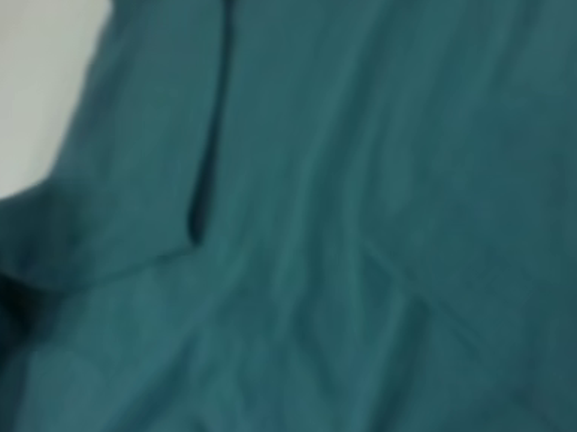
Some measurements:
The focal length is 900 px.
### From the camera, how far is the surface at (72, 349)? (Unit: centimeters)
43.4cm

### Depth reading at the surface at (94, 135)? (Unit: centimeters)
49.6cm

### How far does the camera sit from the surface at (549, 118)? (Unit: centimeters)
27.1cm

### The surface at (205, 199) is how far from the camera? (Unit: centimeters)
39.6cm

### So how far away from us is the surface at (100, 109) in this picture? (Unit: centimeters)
49.8cm

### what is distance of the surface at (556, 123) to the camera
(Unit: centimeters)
26.9cm

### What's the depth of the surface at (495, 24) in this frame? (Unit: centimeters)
30.3cm

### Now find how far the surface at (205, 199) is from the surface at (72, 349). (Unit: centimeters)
10.6cm

